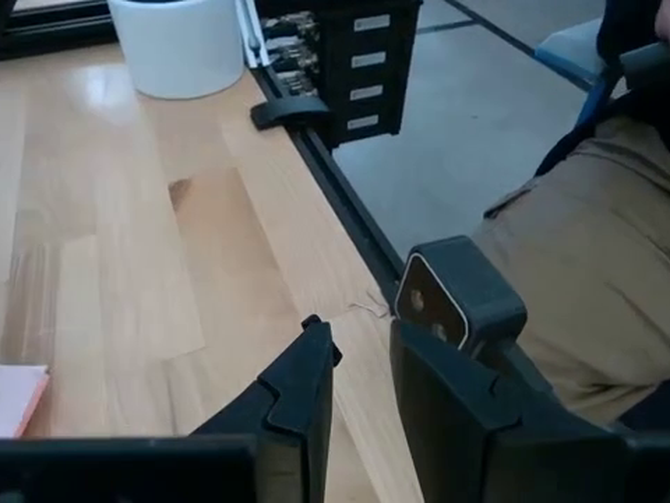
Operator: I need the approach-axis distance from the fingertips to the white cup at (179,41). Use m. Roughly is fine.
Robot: The along-axis distance from the fingertips to the white cup at (179,41) works out to 0.28 metres.
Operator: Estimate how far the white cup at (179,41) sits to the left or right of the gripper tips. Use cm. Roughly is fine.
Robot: Laterally, the white cup at (179,41) lies away from the gripper tips by 11 centimetres left.
